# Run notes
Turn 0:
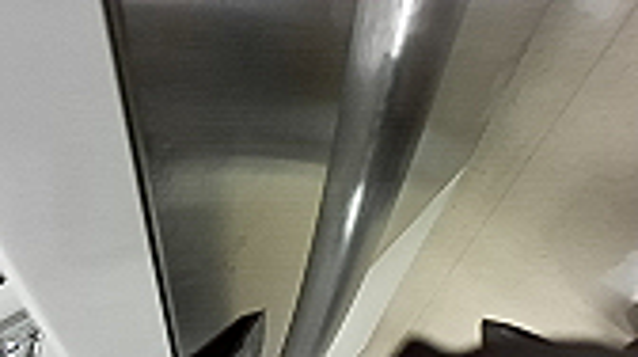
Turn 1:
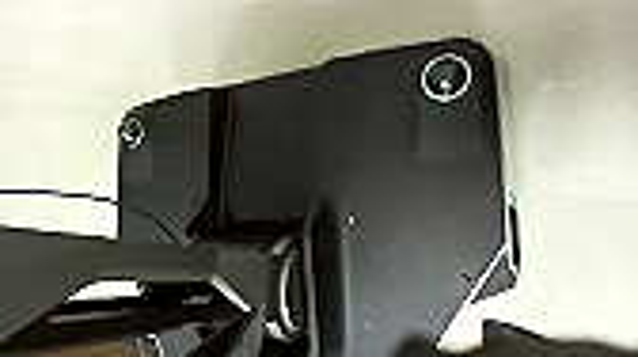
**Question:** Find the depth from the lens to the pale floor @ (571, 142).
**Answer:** I'd estimate 0.574 metres.

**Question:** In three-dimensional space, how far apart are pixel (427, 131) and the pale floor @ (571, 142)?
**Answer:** Estimated: 0.341 metres.

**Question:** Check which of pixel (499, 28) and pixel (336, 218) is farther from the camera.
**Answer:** My answer is pixel (499, 28).

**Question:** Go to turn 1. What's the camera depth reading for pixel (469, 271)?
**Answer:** Pixel (469, 271) sits about 0.383 metres away.

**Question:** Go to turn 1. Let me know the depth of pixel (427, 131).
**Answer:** The depth is 0.406 metres.

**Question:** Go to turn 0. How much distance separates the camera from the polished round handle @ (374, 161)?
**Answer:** Approximately 0.132 metres.

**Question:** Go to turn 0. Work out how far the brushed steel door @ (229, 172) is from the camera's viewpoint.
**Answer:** About 0.132 metres.

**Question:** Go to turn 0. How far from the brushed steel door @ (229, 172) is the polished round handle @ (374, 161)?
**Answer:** Roughly 0.056 metres in a straight line.

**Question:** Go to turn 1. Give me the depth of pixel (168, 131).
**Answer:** Estimated at 0.593 metres.

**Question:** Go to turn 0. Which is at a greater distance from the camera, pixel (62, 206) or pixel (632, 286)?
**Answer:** pixel (632, 286)

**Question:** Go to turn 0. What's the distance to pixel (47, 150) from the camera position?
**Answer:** Looks like 0.078 metres.

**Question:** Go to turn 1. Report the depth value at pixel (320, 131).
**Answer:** Pixel (320, 131) sits about 0.457 metres away.

